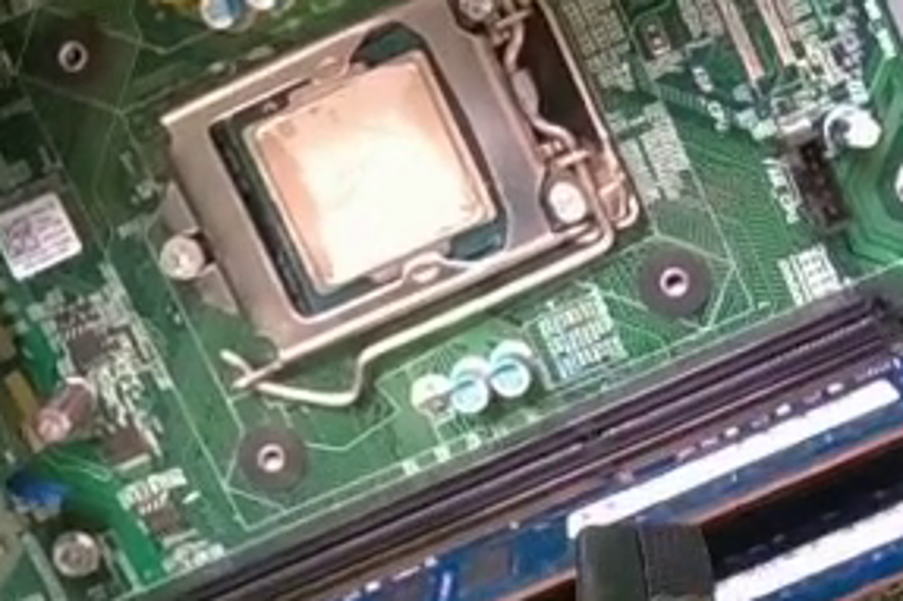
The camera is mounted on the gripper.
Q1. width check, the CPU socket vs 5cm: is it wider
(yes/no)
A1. yes

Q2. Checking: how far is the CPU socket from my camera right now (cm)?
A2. 20.1

